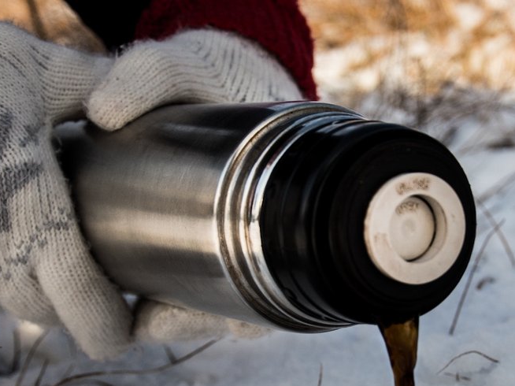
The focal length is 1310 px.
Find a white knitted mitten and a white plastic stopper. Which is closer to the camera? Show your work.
White knitted mitten: at (187, 84), depth: about 46.9 cm
White plastic stopper: at (414, 227), depth: about 34.6 cm
Depths: 34.6 < 46.9
Closer to the camera: white plastic stopper
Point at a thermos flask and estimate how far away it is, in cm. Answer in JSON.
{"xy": [275, 211], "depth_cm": 35.4}
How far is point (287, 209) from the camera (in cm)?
34.7
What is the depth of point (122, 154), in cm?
45.1
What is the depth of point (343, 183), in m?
0.333
